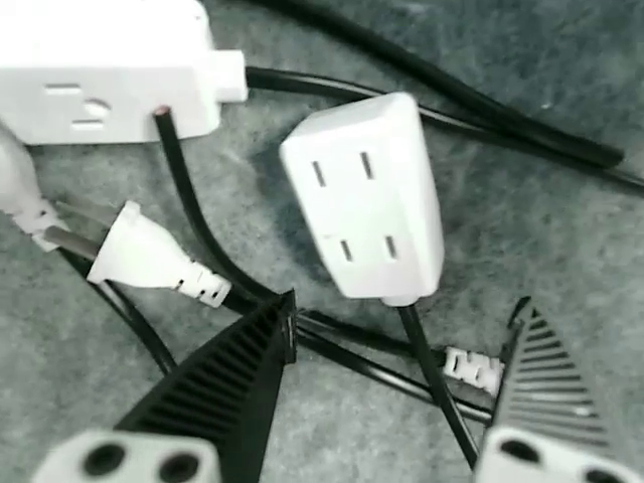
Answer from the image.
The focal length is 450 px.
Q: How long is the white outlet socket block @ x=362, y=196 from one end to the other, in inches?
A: Around 2.4 in, longest side.
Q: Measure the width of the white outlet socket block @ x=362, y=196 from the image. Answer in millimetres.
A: About 36 mm.
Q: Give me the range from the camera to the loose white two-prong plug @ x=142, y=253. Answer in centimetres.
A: The depth is 13.2 cm.
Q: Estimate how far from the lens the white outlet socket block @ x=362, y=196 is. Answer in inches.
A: Close to 4.3 in.
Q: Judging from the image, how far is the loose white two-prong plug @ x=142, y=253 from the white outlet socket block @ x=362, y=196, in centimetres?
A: roughly 6.8 cm
